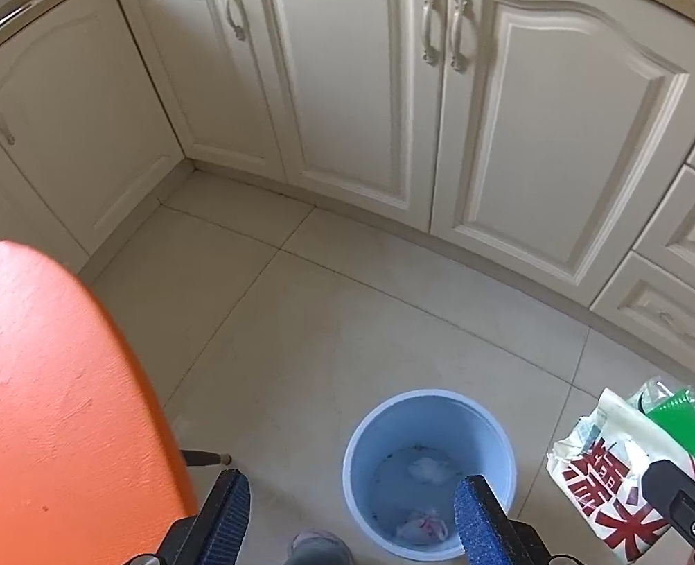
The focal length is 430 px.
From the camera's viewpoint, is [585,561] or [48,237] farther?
[48,237]

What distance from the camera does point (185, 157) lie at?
129.4cm

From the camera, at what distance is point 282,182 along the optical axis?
119.4 cm

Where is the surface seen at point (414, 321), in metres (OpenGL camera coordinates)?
(0.155, -0.088, -0.978)

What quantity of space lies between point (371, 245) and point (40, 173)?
884mm

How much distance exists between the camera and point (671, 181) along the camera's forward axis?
0.532 meters

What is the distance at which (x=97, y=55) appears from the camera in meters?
0.851

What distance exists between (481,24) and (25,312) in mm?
658

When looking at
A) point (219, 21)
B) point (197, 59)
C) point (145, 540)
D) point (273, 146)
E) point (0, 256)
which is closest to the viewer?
point (145, 540)

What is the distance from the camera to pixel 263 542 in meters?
0.721

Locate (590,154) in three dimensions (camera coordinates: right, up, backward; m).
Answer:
(0.391, 0.231, -0.607)

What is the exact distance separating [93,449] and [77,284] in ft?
0.318

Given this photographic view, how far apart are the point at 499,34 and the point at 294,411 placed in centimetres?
81.2

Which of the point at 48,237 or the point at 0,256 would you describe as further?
the point at 48,237

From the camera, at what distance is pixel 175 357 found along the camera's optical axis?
97.7 centimetres

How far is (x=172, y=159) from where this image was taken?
4.086 ft

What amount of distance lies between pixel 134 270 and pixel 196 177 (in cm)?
39.2

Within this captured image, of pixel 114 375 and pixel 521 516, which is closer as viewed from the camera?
pixel 114 375

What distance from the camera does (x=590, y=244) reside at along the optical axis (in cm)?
74.4

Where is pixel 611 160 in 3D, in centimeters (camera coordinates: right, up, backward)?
(42.2, 22.2, -58.8)

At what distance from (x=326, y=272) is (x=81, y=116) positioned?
2.564 ft

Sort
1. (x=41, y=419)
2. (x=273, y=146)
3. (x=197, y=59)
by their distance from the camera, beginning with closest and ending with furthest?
(x=41, y=419)
(x=197, y=59)
(x=273, y=146)

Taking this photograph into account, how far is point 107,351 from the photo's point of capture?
6.92 inches
